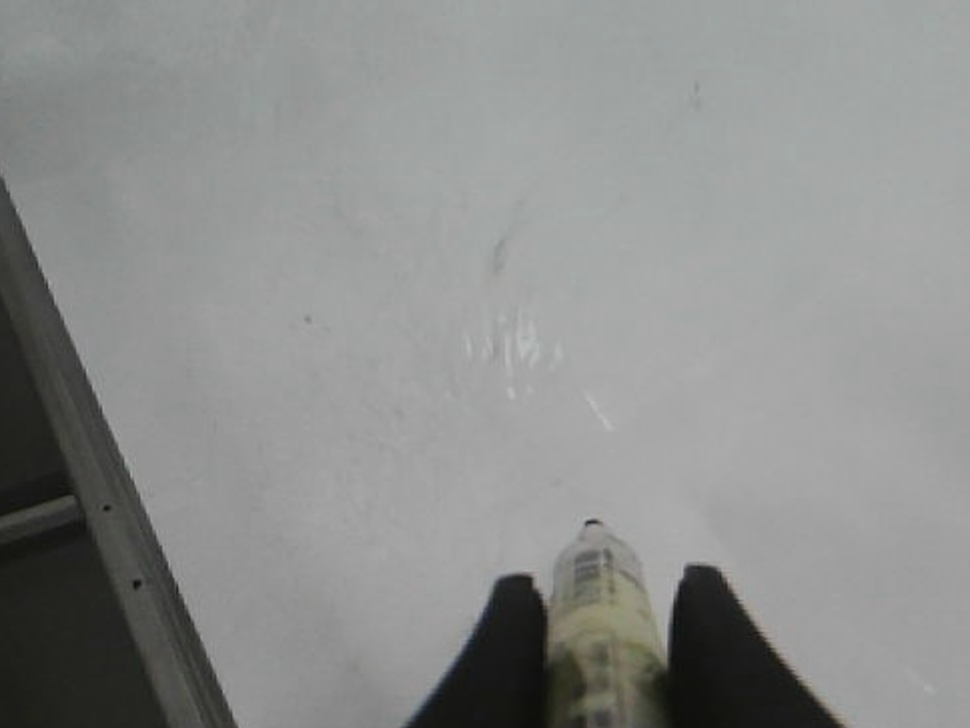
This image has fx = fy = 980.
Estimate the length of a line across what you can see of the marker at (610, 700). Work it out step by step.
True span ≈ 1.0 cm
Endpoints: (548, 700), (658, 700)
Apparent span = 658 - 548 = 110 px
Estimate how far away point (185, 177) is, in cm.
37.2
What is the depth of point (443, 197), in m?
0.310
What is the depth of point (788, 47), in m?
0.269
